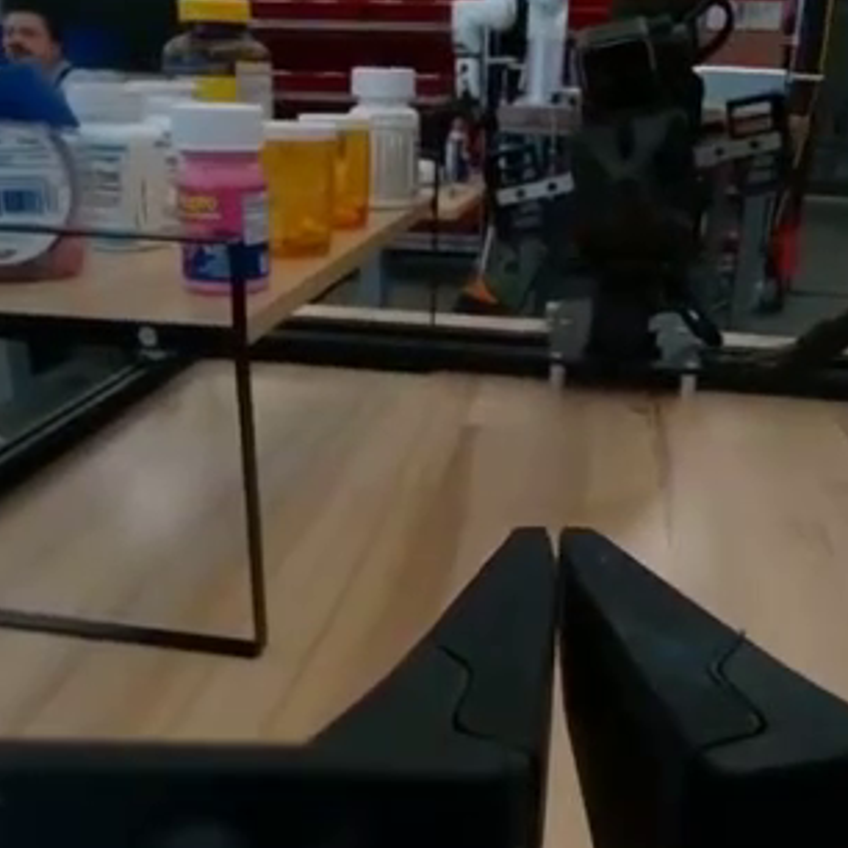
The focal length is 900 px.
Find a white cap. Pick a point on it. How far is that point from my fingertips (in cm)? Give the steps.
Where the fingertips would meet: at (568, 578), depth ≈ 11.0 cm
White cap: at (217, 126), depth ≈ 36.1 cm
Forward = object depth - fingertip depth = 36.1 - 11.0 = 25.1 cm
Right of the fingertips ≈ -11.8 cm
Down from the fingertips ≈ -13.8 cm
Distance = √(forward² + right² + down²) = √(25.1² + (-11.8)² + (-13.8)²) = 31.0 cm
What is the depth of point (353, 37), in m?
4.693
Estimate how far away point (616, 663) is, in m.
0.080
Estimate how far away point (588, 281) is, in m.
0.761
